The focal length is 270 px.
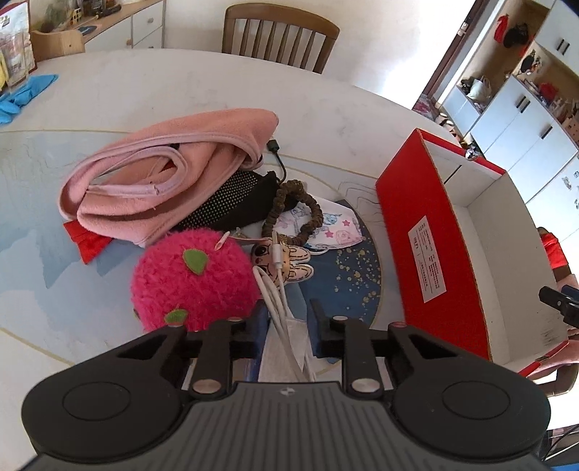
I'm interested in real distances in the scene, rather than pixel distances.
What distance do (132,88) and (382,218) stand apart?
0.452 meters

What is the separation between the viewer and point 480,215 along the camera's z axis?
1.195 ft

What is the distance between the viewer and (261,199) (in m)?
0.260

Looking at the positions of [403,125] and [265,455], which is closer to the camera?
[265,455]

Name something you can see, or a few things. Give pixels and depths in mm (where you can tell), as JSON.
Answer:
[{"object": "black pouch", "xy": [235, 207], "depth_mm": 243}, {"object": "table", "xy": [326, 105], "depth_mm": 434}, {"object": "red scrap", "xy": [85, 241], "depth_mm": 207}, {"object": "white mask", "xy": [290, 344]}, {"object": "printed mask", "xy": [333, 232], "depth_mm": 293}]

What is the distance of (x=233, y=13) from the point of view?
2.404 ft

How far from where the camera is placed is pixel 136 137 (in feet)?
0.724

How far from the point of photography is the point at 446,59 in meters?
2.037

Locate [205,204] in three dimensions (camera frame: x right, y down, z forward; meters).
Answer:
(-0.070, -0.034, 0.231)

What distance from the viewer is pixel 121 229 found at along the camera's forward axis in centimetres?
19.8

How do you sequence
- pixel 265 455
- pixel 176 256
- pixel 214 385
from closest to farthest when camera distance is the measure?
pixel 265 455 → pixel 214 385 → pixel 176 256

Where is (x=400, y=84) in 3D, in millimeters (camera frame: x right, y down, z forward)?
(565, -780, 1081)

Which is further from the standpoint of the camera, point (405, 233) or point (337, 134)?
point (337, 134)

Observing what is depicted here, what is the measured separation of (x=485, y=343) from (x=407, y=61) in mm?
1300

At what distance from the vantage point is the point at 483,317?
0.521ft

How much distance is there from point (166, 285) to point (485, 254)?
43.8cm

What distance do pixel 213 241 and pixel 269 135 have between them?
0.138 m

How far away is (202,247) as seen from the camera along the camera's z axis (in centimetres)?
17.5
